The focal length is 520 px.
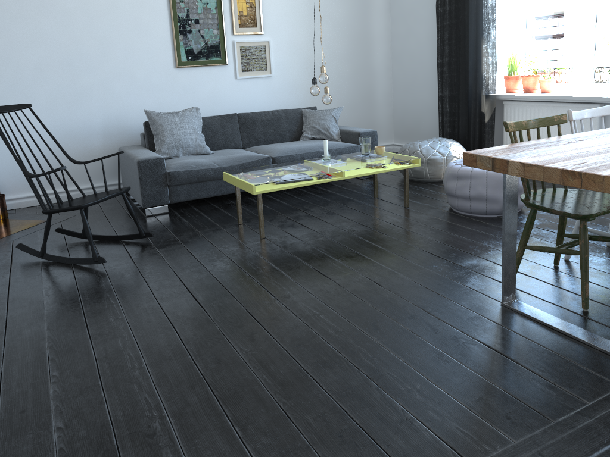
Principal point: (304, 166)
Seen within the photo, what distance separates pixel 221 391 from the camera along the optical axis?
74.9 inches

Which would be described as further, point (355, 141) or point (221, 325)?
point (355, 141)

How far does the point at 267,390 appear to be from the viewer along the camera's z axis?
6.20ft

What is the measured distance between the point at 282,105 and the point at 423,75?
66.7 inches

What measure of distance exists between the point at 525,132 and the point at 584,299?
2966 millimetres

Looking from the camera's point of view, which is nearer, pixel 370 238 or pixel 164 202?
pixel 370 238

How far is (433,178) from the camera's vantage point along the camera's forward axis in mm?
4953

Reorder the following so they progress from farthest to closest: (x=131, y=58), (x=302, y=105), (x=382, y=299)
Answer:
(x=302, y=105)
(x=131, y=58)
(x=382, y=299)

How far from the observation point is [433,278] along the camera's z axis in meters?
2.78

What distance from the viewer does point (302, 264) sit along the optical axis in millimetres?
3083

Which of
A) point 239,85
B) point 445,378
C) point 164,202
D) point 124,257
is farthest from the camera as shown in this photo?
point 239,85

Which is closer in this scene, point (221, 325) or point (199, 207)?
point (221, 325)

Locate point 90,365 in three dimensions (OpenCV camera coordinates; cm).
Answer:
(-87, 81, 213)

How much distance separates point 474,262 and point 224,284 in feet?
4.61

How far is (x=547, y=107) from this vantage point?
476cm

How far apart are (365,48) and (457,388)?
5.13 m

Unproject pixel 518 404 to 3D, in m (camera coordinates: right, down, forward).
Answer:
(0.71, 0.79, 1.74)

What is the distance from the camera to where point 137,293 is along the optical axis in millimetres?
2814

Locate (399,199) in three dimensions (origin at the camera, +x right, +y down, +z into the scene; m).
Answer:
(0.80, 0.28, 4.43)

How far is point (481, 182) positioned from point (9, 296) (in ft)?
10.0

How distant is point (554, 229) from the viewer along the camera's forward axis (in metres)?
3.43

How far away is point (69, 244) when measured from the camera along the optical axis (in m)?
3.72

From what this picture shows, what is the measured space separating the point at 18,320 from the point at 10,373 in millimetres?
530
